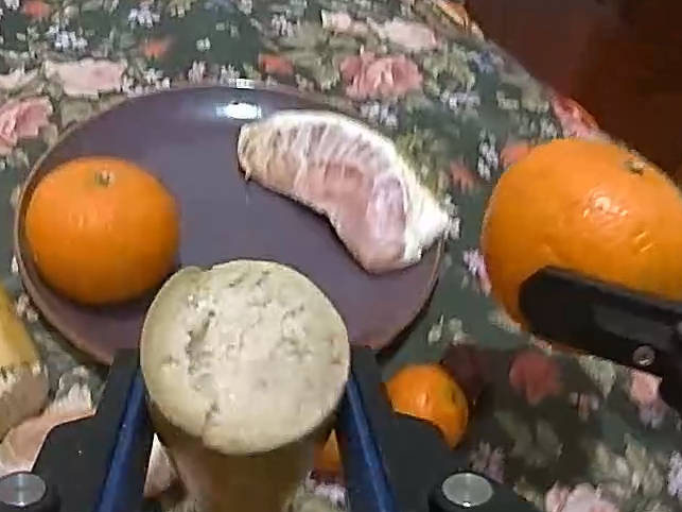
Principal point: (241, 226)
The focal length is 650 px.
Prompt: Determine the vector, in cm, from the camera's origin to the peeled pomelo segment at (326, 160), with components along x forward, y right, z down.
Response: [31.5, 3.9, -1.9]

